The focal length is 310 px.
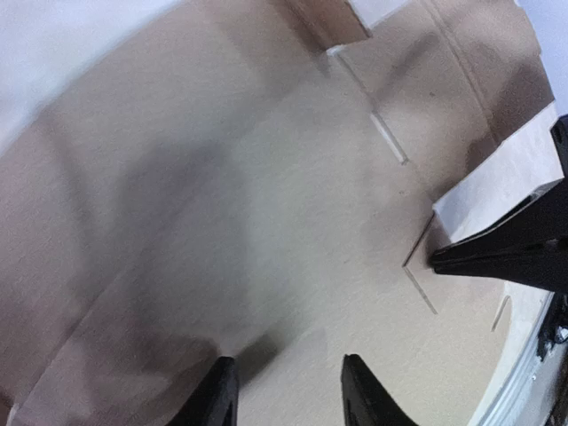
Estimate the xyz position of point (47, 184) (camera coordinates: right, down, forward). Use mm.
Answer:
(-69, -9, 72)

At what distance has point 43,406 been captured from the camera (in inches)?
2.68

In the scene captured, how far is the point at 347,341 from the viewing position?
12.5 centimetres

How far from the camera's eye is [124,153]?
0.274 ft

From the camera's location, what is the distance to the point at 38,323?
0.231ft

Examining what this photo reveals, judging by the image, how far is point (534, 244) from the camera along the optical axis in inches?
4.05

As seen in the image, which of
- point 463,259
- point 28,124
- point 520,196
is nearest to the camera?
point 28,124

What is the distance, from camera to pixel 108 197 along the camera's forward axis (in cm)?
8.2

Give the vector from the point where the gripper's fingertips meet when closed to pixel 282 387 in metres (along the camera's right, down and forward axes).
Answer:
(-0.002, 0.018, 0.017)

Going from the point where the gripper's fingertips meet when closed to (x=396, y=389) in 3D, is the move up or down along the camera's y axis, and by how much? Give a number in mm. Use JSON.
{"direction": "down", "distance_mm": 46}

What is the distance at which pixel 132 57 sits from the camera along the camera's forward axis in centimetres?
8.3

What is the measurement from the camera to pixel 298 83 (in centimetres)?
11.1

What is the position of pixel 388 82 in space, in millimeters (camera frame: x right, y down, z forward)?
(49, -62, 134)

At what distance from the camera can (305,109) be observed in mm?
113

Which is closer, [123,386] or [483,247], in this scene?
[123,386]

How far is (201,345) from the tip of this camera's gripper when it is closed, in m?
0.030

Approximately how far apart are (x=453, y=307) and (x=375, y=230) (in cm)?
9.1

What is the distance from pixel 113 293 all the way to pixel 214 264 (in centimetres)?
3.4

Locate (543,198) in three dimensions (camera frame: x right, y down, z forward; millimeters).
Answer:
(106, -6, 98)

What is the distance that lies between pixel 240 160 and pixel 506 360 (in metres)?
0.314

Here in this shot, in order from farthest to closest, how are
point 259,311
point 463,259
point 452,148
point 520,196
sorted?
1. point 520,196
2. point 452,148
3. point 463,259
4. point 259,311

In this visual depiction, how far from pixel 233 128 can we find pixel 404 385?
0.160 meters

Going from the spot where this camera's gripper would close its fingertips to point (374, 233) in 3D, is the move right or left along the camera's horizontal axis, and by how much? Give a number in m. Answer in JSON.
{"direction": "right", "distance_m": 0.037}

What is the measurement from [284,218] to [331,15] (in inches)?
3.21

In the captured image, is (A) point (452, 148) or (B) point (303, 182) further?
(A) point (452, 148)

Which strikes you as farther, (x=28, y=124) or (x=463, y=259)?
(x=463, y=259)

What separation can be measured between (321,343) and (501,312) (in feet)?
0.636
